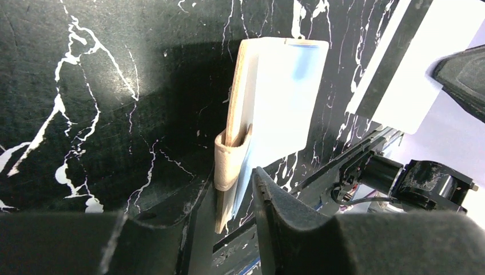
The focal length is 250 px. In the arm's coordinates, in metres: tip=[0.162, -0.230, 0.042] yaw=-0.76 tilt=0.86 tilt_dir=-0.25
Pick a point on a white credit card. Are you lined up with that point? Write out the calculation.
White credit card: at (433, 27)
Where the gripper would land if lowered vertically: (204, 151)
Offset right in the picture ≈ 0.111 m
Offset up in the picture ≈ 0.076 m
Picture right, in the arm's axes = (cos(yaw), sin(yaw)) = (cos(-0.76), sin(-0.76)) = (0.725, -0.689)
Picture up, in the arm's axes = (-sin(yaw), cos(yaw)) = (0.689, 0.725)
Move = offset right × picture right + offset up × picture up = 0.111 × (0.725, -0.689) + 0.076 × (0.689, 0.725) = (0.133, -0.021) m
New position = tip + move = (0.162, -0.230) + (0.133, -0.021) = (0.295, -0.251) m
Distance to move = √(0.133² + (-0.021)²) = 0.135 m
Lined up (within 0.02 m)? 0.135 ≥ 0.02, so no
